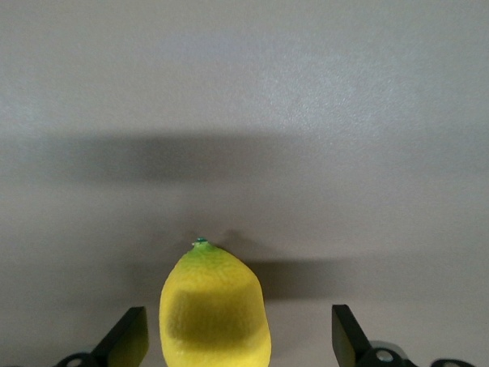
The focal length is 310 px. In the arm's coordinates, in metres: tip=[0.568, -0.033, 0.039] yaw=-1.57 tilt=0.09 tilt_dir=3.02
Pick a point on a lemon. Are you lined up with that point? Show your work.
Lemon: at (214, 320)
Spot straight below the gripper: (240, 309)
Offset right in the image ≈ -0.012 m
Offset up in the image ≈ -0.001 m
Image right, in the arm's axes = (cos(yaw), sin(yaw)) = (cos(-1.57), sin(-1.57)) = (0.001, -1.000)
Image up, in the arm's axes = (-sin(yaw), cos(yaw)) = (1.000, 0.001)
Move = offset right × image right + offset up × image up = -0.012 × (0.001, -1.000) + (-0.001) × (1.000, 0.001) = (-0.001, 0.012) m
New position = tip + move = (0.568, -0.033) + (-0.001, 0.012) = (0.567, -0.021) m
Length of the move = √((-0.001)² + 0.012²) = 0.012 m
Lined up (within 0.02 m)? 0.012 < 0.02, so yes
